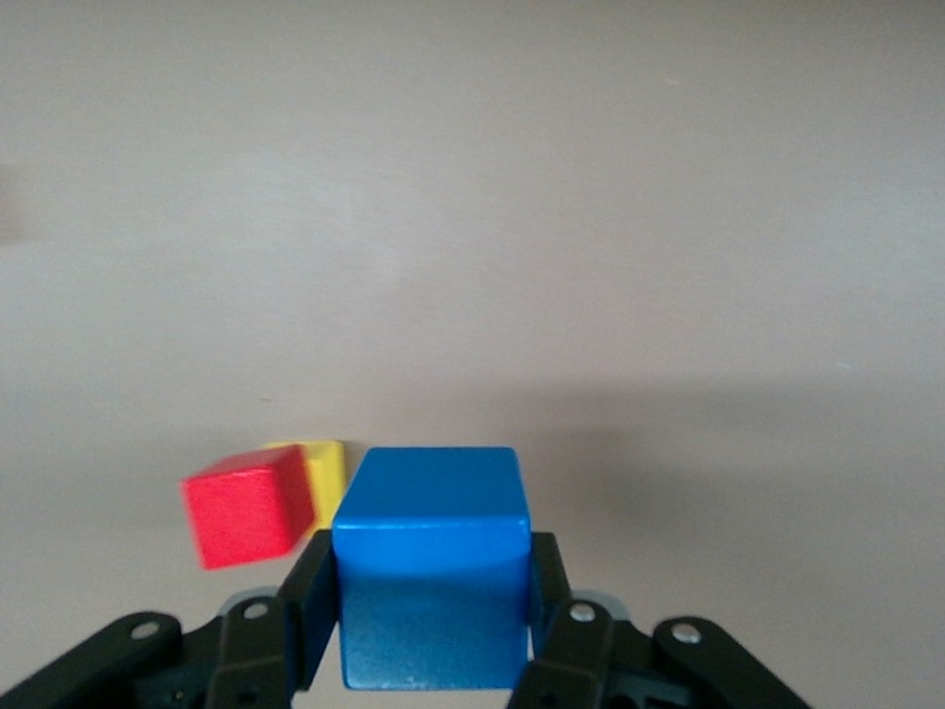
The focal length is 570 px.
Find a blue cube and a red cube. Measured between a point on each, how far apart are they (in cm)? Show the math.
Blue cube: at (433, 532), depth: about 13.8 cm
Red cube: at (247, 508), depth: about 28.0 cm
Difference across the image: about 10.7 cm
Depth difference = 28.0 - 13.8 = 14.2 cm
Straight-line distance = sqrt(difference across the image^2 + depth difference^2) = sqrt(10.7^2 + 14.2^2) = 17.8 cm
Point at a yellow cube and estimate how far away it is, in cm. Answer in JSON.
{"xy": [328, 470], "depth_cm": 35.5}
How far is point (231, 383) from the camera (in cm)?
38.3
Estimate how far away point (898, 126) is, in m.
0.352
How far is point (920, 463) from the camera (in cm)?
37.1
